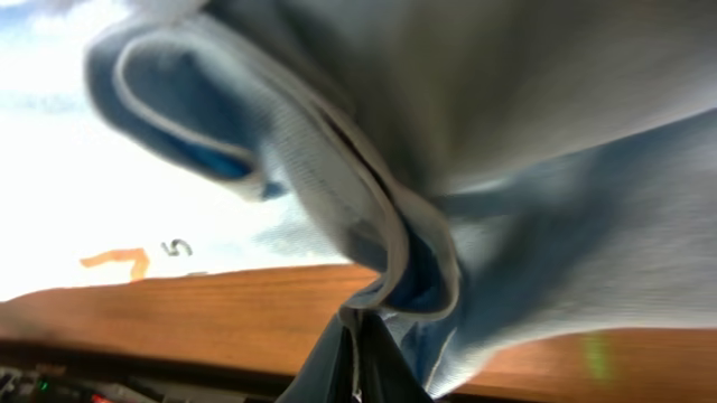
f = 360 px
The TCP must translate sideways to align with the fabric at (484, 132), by 3.5 cm right.
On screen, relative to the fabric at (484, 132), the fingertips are lower.
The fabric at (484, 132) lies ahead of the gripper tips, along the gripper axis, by 2.5 cm.
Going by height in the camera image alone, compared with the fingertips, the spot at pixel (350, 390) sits lower.
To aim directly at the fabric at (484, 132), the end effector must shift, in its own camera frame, up.
